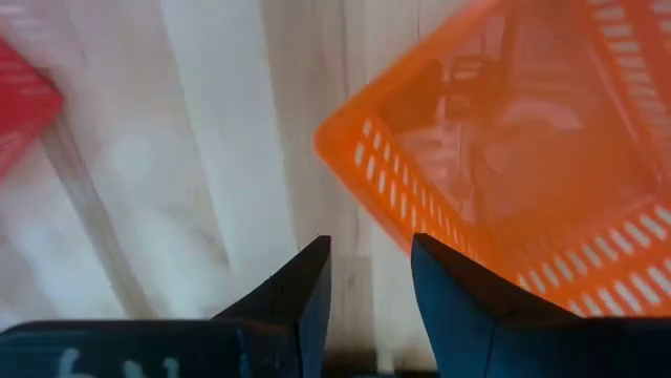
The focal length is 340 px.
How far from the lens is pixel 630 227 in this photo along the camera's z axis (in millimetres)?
167

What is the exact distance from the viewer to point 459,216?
179 mm

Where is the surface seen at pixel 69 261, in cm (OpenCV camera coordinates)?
(-18.1, 4.7, 22.2)

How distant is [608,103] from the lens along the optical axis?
0.14 m

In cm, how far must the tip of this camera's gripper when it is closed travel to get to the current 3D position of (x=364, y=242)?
8.5

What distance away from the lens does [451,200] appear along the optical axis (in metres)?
0.17

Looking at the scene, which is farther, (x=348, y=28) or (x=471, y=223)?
(x=471, y=223)

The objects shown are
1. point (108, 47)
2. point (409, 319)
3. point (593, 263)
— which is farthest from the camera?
point (409, 319)

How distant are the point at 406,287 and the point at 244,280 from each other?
102mm

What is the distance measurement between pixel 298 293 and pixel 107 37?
6.23 inches

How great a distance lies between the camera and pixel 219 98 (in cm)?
16.1

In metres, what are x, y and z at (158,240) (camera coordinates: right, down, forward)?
(-0.112, 0.031, 0.207)

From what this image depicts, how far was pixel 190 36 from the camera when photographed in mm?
149

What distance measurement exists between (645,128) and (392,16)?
0.12 meters

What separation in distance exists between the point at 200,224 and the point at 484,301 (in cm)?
17.3

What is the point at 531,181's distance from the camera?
167 millimetres

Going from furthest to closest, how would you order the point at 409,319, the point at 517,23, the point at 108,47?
the point at 409,319 → the point at 108,47 → the point at 517,23

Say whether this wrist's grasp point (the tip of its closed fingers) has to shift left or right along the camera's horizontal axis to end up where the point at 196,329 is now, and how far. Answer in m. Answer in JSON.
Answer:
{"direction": "left", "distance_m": 0.025}

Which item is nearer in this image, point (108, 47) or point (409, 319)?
point (108, 47)

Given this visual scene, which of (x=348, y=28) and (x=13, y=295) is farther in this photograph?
(x=13, y=295)

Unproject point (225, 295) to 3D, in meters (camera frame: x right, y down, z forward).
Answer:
(-0.077, 0.070, 0.224)

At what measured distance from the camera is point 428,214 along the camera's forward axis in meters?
0.16

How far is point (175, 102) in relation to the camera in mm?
164

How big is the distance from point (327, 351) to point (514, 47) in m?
0.22

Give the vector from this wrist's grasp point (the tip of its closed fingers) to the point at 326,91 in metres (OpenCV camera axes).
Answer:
(-0.018, -0.064, 0.046)

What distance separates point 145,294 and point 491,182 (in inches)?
9.11

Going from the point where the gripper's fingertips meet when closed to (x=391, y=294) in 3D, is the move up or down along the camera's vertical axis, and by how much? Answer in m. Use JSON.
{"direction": "down", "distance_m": 0.046}
